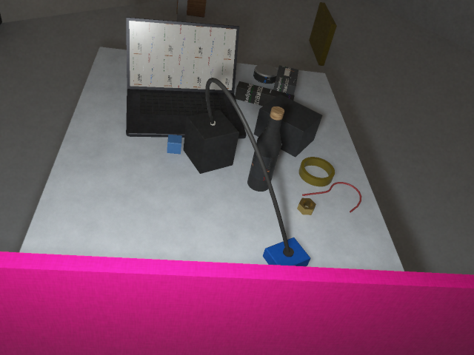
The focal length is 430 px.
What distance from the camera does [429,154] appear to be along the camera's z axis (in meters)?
2.56

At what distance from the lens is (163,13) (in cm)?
343.2

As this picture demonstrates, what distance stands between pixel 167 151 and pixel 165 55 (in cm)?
34.8

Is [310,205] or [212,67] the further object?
[212,67]

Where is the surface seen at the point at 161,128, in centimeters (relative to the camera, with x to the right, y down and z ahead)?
(-21.2, -13.9, 120.8)

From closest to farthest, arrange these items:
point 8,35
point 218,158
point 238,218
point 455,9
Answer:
1. point 238,218
2. point 218,158
3. point 8,35
4. point 455,9

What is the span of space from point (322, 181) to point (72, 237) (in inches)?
24.81

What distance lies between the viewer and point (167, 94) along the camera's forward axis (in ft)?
4.38

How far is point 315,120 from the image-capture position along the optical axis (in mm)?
1214

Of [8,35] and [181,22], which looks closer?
[181,22]

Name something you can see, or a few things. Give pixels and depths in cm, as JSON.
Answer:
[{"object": "laptop", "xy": [178, 74], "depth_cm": 134.1}]

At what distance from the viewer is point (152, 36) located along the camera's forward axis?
128.4cm

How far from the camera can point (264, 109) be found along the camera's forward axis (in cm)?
121.2

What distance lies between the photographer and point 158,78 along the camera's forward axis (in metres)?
1.33

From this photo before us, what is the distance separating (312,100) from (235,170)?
48.9 cm

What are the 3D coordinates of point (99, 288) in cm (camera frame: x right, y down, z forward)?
(-15.3, 12.4, 47.8)

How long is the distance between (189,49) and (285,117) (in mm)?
380

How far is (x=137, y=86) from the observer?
4.362 ft
